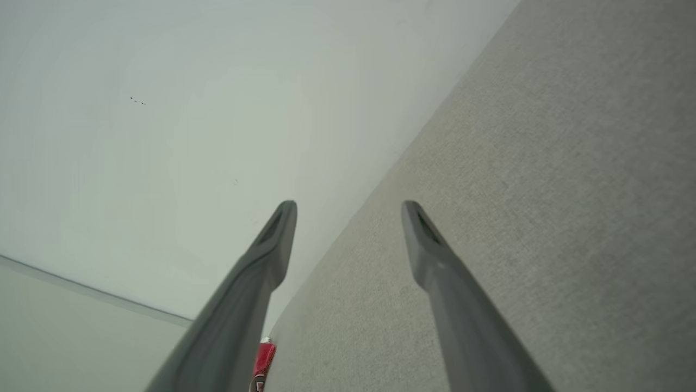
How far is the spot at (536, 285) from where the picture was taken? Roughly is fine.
~0.16 m
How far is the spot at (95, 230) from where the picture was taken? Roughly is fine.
~0.78 m
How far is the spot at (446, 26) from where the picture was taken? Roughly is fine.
~0.48 m
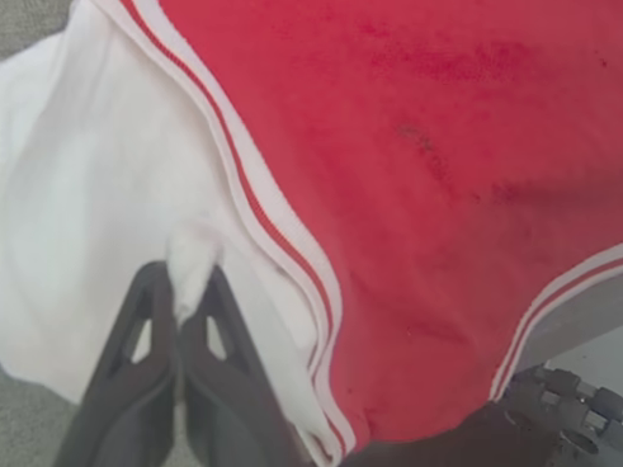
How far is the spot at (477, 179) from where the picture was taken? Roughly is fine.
~0.22 m
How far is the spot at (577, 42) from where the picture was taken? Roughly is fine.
~0.24 m
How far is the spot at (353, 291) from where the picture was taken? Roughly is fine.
~0.19 m
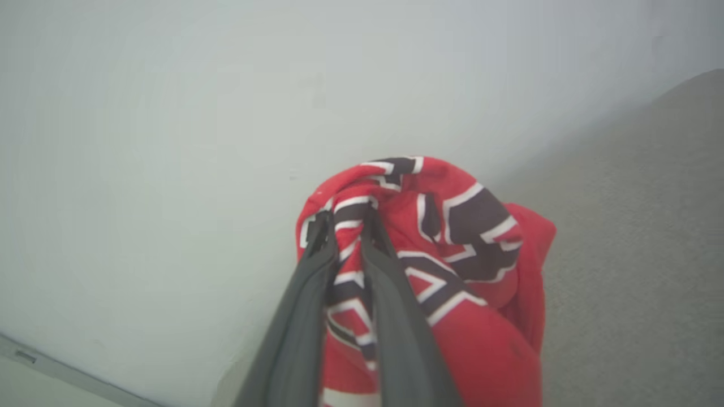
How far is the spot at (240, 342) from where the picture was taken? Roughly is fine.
~0.62 m
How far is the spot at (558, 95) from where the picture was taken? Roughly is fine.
~0.52 m
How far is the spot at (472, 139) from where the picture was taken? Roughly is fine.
~0.52 m
